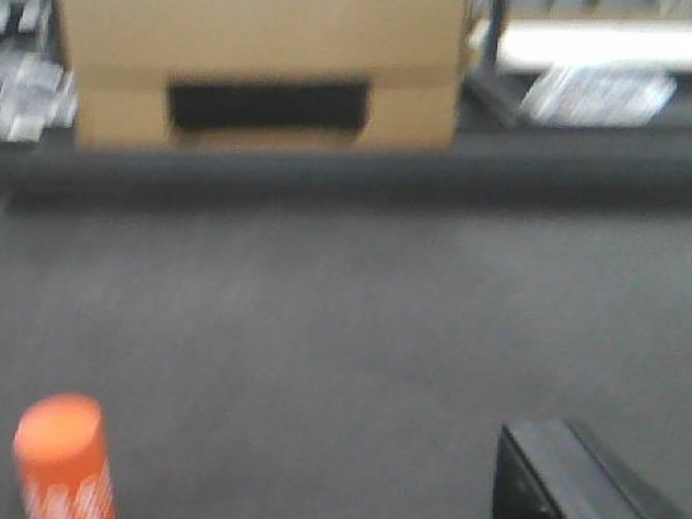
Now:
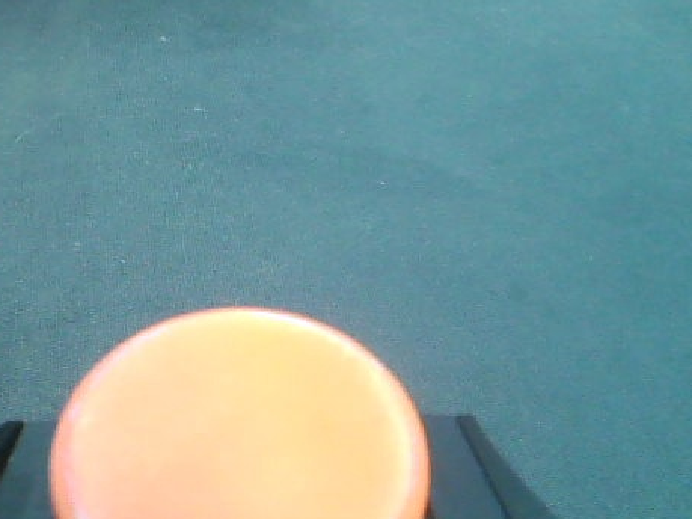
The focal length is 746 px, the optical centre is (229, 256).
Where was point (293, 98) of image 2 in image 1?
[443, 323]
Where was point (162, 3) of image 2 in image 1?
[321, 241]
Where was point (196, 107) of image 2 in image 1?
[348, 321]
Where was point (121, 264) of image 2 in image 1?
[264, 444]
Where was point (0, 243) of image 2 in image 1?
[152, 412]
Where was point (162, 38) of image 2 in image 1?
[319, 266]
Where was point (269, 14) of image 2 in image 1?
[421, 256]
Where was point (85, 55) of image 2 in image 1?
[248, 273]
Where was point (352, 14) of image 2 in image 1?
[502, 263]
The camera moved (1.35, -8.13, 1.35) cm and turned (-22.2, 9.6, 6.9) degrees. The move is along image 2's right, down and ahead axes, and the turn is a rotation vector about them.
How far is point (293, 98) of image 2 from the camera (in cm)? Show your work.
Match in image 1: (443, 323)
Lens distortion: small
Corrected for the turn = (443, 323) rotated by (22.2, -9.6, -6.9) degrees = (307, 10)
Parallax in y = 10 - 98 = -88 px
Pixels from centre = 10 - 256 = -246 px
Depth = (focal length * move down - pixels from centre * move ahead) / parallax = (746 * (-8.13) - (-246) * 1.35) / (-88) = (-6064.98 - (-332.1)) / (-88) = -5732.88 / (-88) = 65.1 cm
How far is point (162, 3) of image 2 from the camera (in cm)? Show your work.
Match in image 1: (321, 241)
Lens distortion: small
Corrected for the turn = (321, 241) rotated by (22.2, -9.6, -6.9) degrees = (175, -69)
Parallax in y = -69 - 3 = -72 px
Pixels from centre = -69 - 256 = -325 px
Depth = (focal length * move down - pixels from centre * move ahead) / parallax = (746 * (-8.13) - (-325) * 1.35) / (-72) = (-6064.98 - (-438.75)) / (-72) = -5626.23 / (-72) = 78.1 cm
